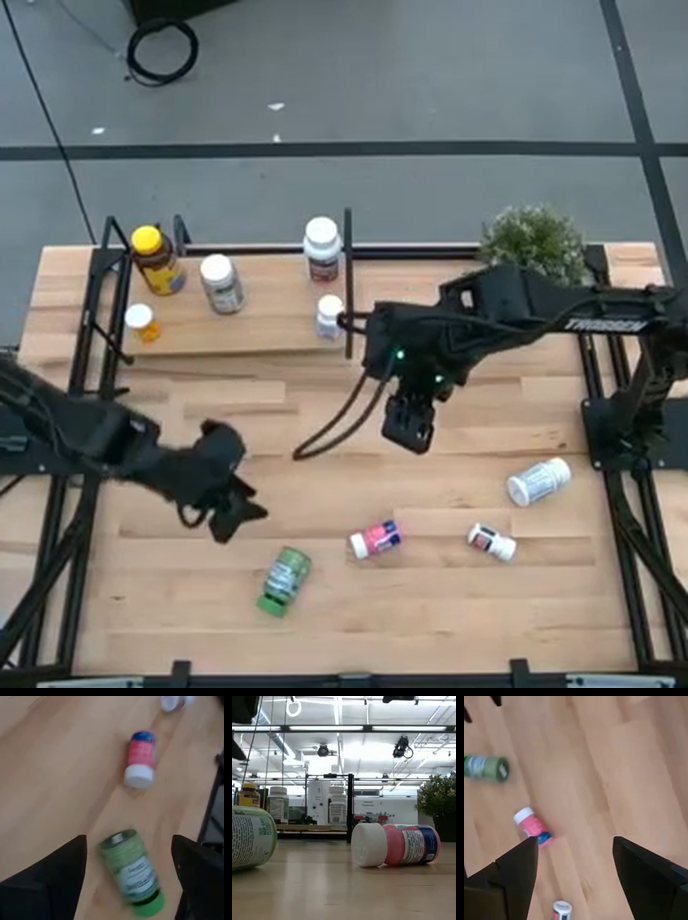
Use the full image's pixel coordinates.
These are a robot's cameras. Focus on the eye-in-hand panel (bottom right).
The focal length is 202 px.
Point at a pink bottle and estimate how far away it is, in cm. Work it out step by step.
Location: (530, 826)
Edge pixels: (518, 810), (547, 844)
Apparent span = √((547 - 518)² + (844 - 810)²) = 45 px
Actual span ≈ 8.0 cm
Depth = focal length × actual span / apparent span = 202 × 8.0 / 45 = 35.9 cm
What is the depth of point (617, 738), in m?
0.35
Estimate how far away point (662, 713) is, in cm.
33.6
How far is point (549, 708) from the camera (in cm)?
38.4
